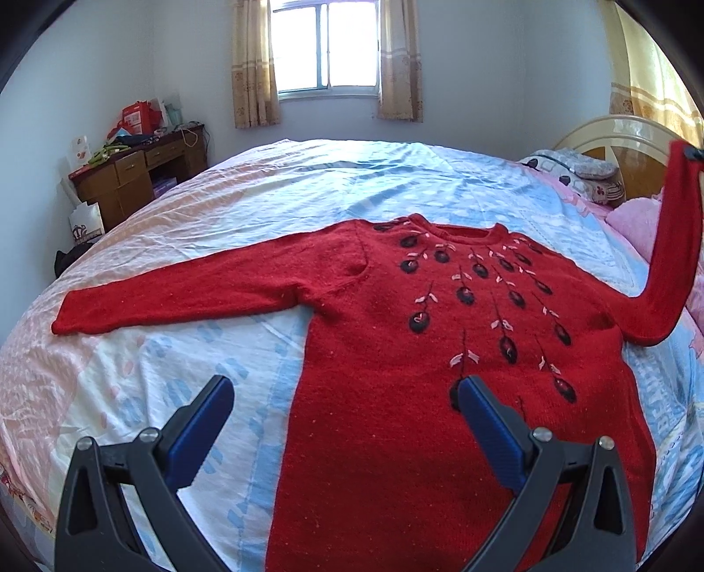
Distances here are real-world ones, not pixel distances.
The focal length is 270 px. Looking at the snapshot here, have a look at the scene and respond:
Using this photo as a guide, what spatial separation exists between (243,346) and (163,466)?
0.173m

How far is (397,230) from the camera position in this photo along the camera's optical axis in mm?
371

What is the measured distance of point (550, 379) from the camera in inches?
6.83

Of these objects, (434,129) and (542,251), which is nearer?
(542,251)

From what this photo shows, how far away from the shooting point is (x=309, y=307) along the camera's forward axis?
0.259 m

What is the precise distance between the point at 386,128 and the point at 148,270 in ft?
6.936

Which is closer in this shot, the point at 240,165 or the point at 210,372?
the point at 210,372

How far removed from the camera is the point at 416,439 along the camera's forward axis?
0.155 metres

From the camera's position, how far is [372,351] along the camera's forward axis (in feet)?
0.689

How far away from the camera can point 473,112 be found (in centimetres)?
159.1

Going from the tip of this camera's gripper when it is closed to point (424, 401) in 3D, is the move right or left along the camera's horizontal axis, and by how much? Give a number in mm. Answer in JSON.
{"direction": "right", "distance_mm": 57}

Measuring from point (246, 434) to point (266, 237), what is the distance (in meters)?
0.288

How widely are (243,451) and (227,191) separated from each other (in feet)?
1.863

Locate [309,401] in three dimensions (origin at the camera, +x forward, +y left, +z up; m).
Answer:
(0.177, 0.024, -0.071)

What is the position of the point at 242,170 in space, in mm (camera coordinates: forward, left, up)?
(700, 303, 387)

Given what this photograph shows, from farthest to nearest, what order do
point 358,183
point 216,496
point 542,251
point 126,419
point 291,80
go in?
point 291,80 > point 358,183 > point 542,251 > point 126,419 > point 216,496

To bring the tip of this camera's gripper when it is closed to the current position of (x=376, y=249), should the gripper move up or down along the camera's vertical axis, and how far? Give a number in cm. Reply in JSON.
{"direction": "up", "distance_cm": 9.6}

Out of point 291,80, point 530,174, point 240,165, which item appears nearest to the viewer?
point 240,165

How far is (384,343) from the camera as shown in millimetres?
216

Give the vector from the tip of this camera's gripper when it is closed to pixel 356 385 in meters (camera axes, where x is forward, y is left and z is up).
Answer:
(0.055, -0.009, -0.026)

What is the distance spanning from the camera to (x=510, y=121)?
155.8cm

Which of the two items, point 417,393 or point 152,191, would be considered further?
point 152,191

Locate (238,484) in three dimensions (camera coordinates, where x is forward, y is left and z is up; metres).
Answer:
(0.139, 0.070, -0.123)

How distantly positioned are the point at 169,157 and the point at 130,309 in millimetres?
1996

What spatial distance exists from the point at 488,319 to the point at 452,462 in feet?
0.472

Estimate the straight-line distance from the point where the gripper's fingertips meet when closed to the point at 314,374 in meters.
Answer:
0.070

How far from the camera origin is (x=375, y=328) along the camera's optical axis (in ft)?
0.749
